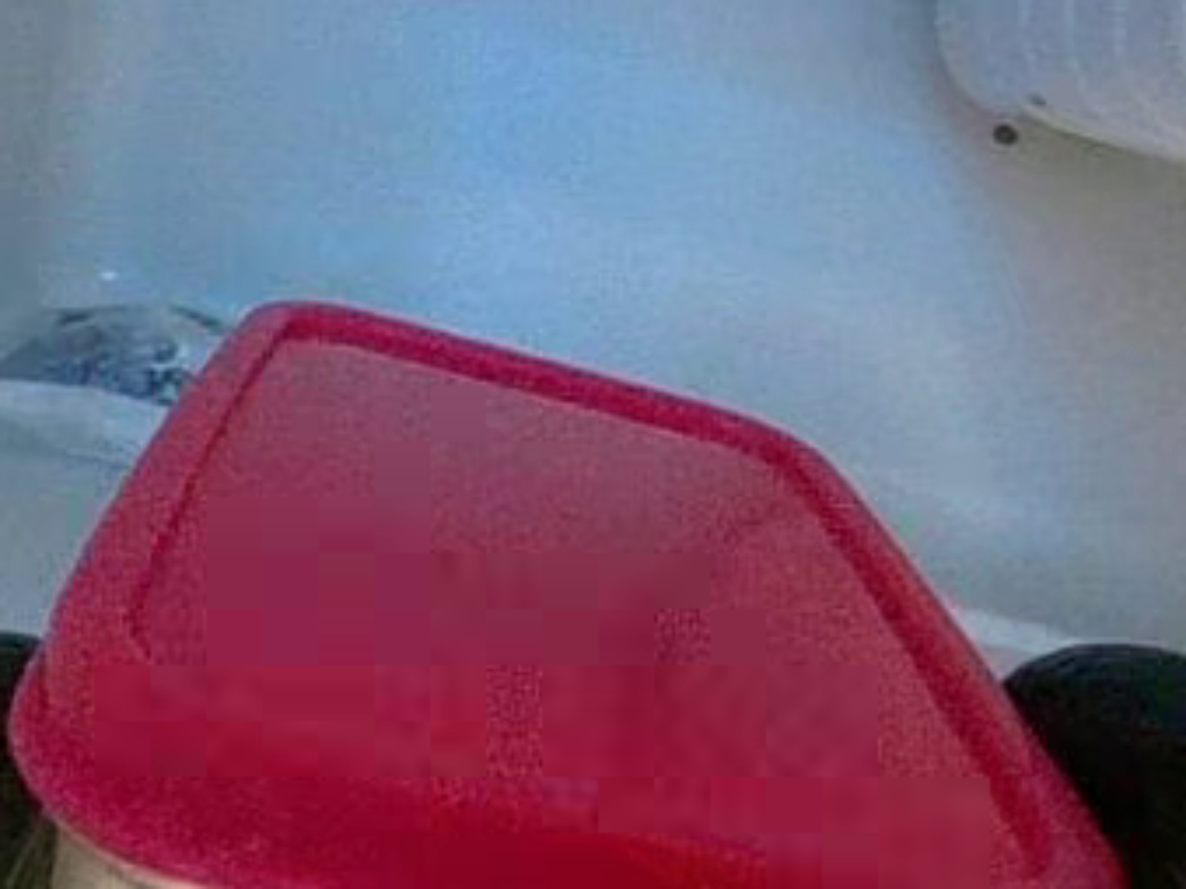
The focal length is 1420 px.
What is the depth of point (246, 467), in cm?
9.9
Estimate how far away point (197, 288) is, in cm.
28.7
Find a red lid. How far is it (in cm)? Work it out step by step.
Position in the image: (467, 645)
Edge pixels: (88, 547), (1087, 819)
Apparent span = √((1087 − 88)² + (819 − 547)²) = 1035 px
True span ≈ 5.9 cm
Depth = focal length × true span / apparent span = 1420 × 5.9 / 1035 = 8.1 cm
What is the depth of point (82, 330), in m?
0.264
